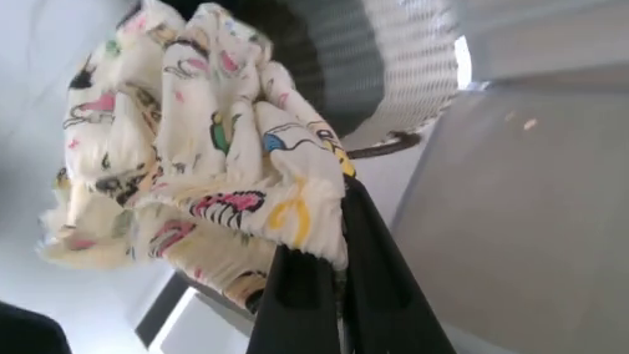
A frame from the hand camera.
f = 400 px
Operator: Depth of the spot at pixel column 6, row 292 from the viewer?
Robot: The spot at pixel column 6, row 292 sits about 0.677m away.
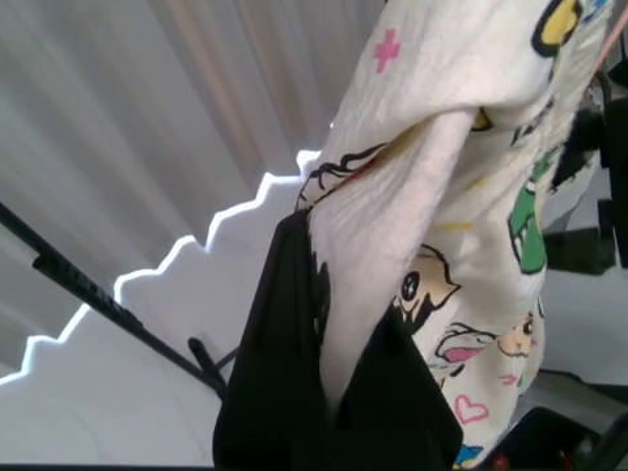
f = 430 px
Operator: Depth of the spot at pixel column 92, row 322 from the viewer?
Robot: The spot at pixel column 92, row 322 sits about 1.406m away.
